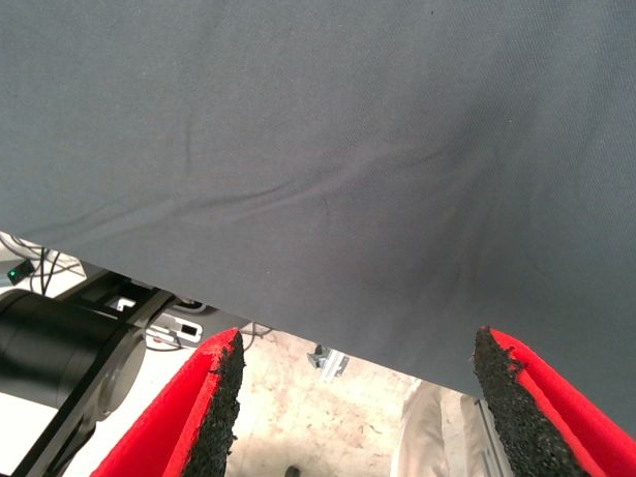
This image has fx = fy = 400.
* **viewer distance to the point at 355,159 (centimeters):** 19.7
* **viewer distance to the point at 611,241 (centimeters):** 20.2
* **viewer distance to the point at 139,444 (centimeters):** 6.4
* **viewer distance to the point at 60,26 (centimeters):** 18.3
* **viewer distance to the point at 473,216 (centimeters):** 20.4
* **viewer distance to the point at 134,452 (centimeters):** 6.3
